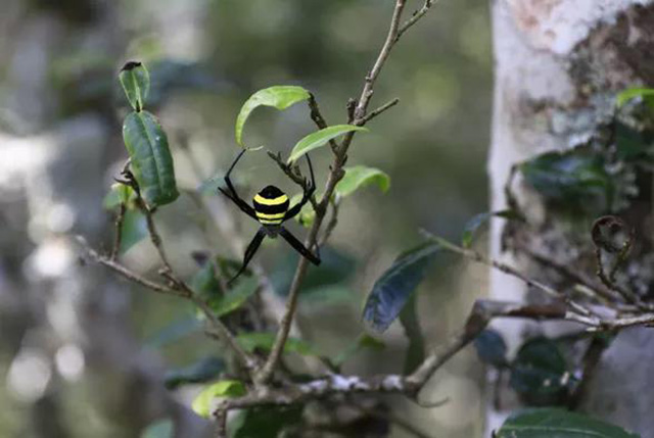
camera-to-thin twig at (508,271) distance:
54.0 cm.
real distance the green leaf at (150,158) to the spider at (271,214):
4.3 cm.
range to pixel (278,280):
70.3 cm.
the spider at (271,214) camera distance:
45.4 cm.
